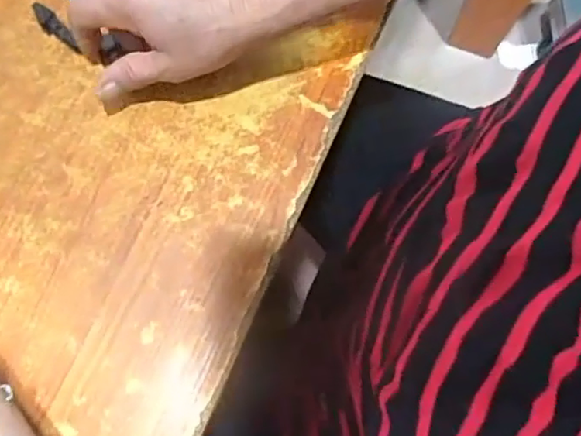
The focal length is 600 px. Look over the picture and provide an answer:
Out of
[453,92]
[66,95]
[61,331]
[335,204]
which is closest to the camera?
[61,331]

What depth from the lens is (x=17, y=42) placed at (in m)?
0.422

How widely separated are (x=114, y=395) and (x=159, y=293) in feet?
0.217

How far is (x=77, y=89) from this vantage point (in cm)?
41.2

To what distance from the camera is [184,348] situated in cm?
36.7

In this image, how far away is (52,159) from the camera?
1.305ft

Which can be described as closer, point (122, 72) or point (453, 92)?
point (122, 72)

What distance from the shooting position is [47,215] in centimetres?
38.8

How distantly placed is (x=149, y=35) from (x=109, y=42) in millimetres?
65

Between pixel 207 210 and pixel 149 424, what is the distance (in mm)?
135

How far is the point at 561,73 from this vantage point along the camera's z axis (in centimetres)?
26.1

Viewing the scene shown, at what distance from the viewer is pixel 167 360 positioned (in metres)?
0.365

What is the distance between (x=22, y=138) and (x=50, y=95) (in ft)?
0.120

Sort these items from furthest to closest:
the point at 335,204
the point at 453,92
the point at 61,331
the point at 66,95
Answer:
1. the point at 453,92
2. the point at 335,204
3. the point at 66,95
4. the point at 61,331

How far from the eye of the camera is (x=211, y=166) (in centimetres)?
40.1

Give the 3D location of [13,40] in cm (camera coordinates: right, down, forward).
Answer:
(-20.6, -13.2, 42.3)

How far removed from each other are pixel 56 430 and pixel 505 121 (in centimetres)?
29.7

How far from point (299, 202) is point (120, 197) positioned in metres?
0.119

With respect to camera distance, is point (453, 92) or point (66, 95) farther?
point (453, 92)

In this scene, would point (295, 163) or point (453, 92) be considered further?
point (453, 92)

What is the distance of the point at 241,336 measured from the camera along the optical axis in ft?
1.231

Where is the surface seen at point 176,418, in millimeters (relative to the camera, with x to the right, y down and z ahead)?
(-68, 118, 357)

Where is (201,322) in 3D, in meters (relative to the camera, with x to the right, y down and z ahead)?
(-0.056, 0.064, 0.372)
